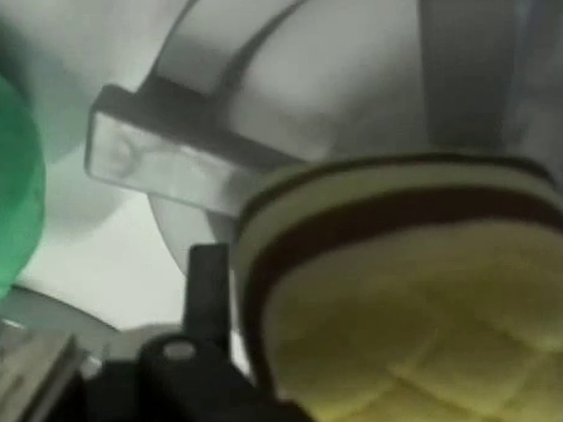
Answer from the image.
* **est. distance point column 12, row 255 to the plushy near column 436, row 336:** 3.7 in
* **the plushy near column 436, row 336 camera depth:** 5.0 in
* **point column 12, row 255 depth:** 7.1 in
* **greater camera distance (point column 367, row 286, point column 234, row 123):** point column 234, row 123
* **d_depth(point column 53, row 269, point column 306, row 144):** 2.2 in
